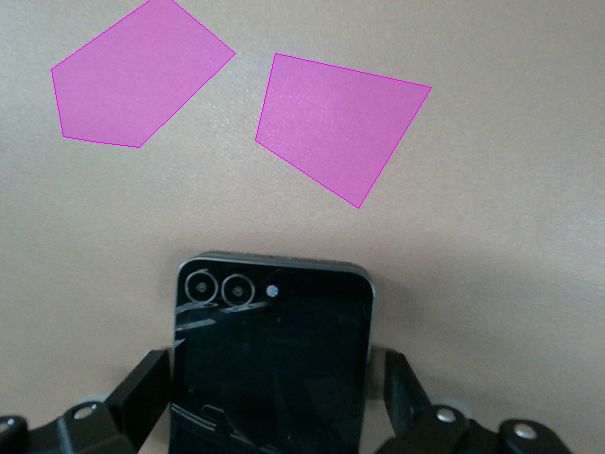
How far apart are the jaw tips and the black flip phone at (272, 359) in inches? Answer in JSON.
{"value_in": 1.3}
